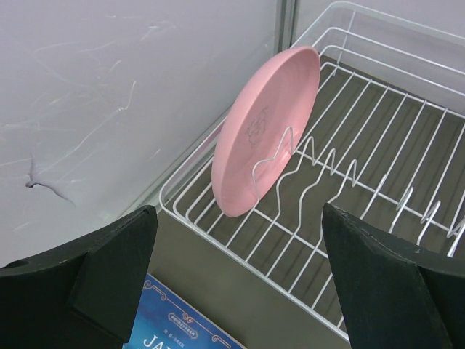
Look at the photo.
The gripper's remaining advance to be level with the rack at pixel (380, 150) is 0.218 m.
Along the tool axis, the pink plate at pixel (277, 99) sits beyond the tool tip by 0.178 m.
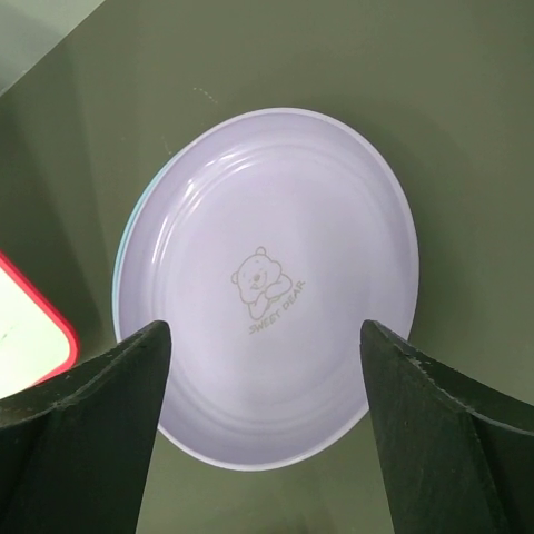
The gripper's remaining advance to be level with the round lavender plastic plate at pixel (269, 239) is 0.103 m.
